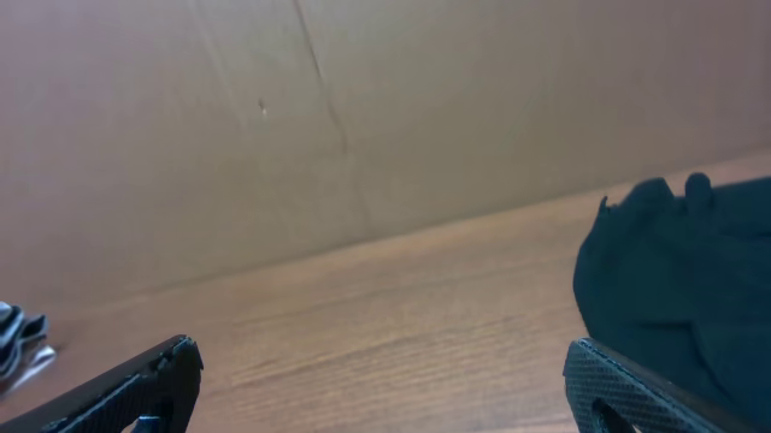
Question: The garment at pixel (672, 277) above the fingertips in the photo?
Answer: Yes.

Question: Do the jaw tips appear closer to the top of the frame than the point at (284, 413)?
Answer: Yes.

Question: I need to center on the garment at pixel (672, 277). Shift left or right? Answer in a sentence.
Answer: The garment at pixel (672, 277) is positioned to the gripper's right.

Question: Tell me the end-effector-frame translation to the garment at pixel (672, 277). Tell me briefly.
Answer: Move 11.0 inches right, 5.5 inches down and 9.7 inches forward.

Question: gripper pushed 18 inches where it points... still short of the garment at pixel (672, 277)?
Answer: No.

